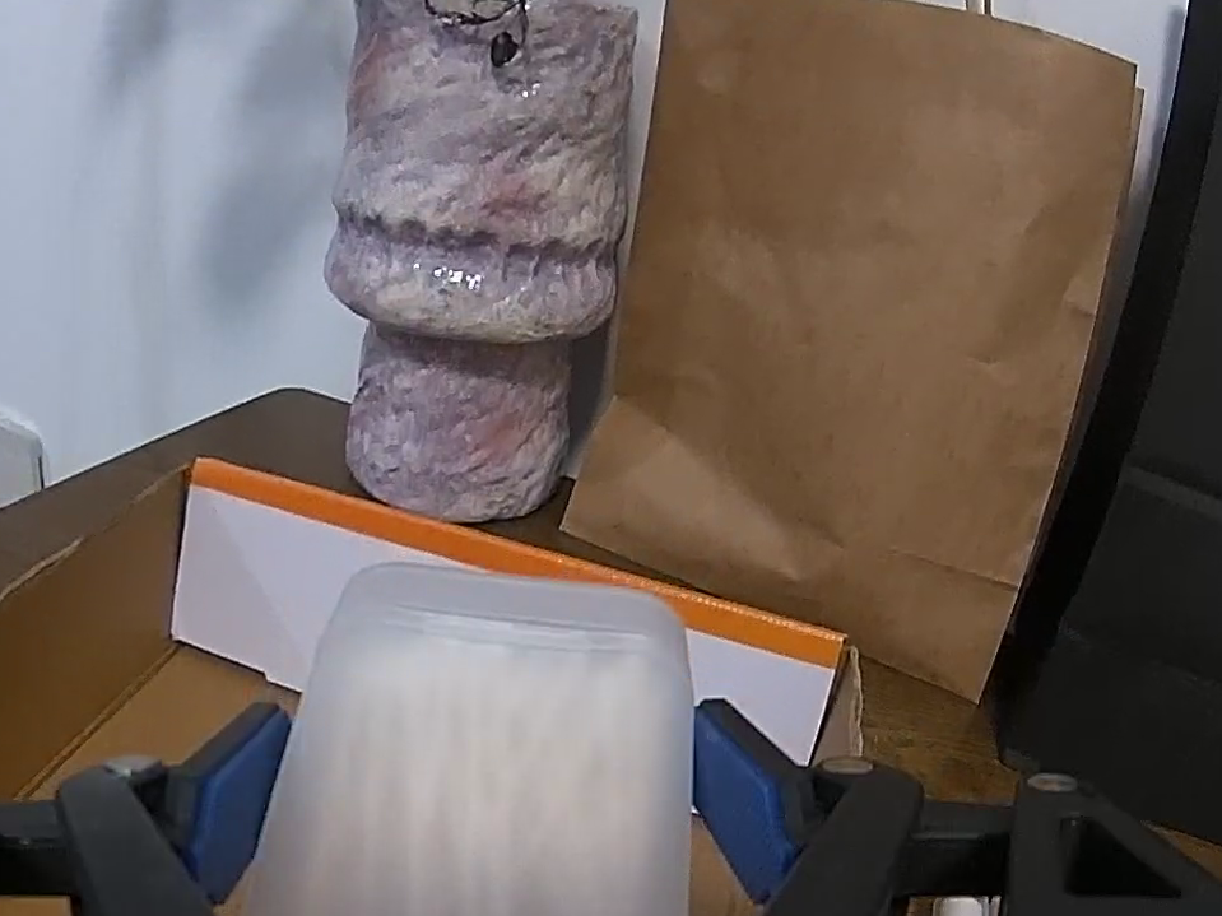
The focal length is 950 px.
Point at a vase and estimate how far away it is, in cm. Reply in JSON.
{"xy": [484, 189], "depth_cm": 36.4}
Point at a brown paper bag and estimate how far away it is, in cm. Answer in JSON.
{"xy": [881, 195], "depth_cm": 33.9}
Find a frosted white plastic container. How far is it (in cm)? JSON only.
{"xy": [484, 793], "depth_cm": 11.4}
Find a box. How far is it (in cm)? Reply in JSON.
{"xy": [66, 666], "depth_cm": 27.7}
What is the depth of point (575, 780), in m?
0.114
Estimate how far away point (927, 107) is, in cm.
32.0
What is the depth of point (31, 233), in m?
0.735
